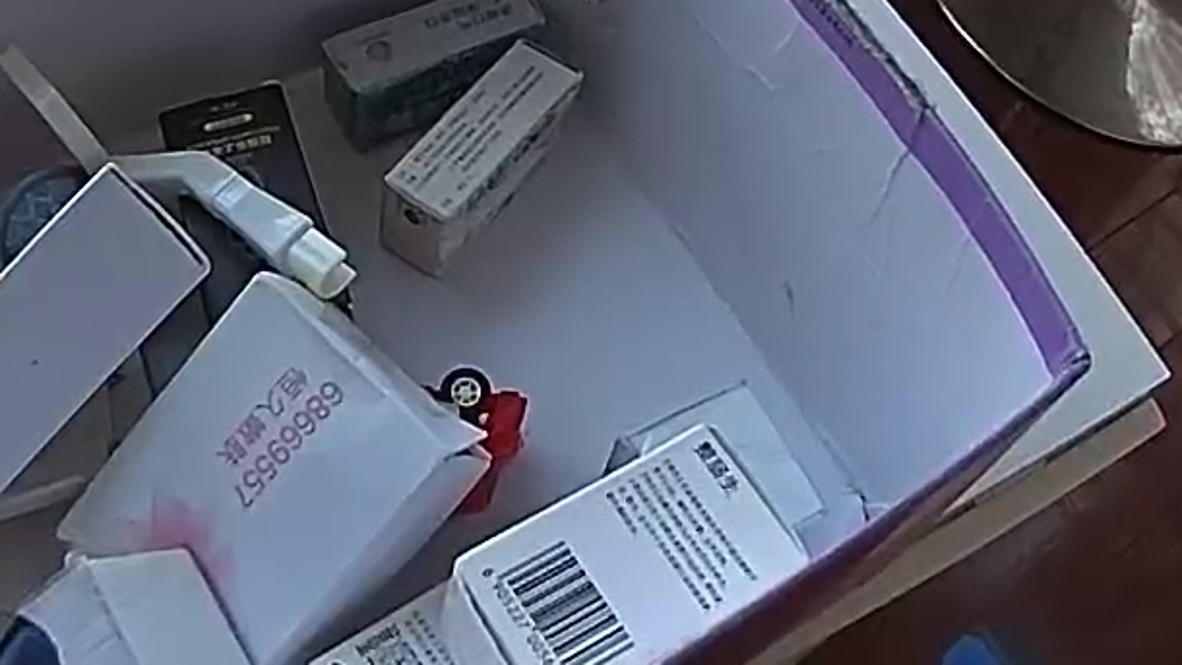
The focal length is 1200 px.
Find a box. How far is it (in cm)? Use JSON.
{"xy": [489, 140], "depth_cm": 35.5}
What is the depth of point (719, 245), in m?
0.365
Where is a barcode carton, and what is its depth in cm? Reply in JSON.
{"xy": [640, 561], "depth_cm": 24.2}
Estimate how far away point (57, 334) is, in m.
0.268
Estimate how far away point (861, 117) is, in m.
0.291
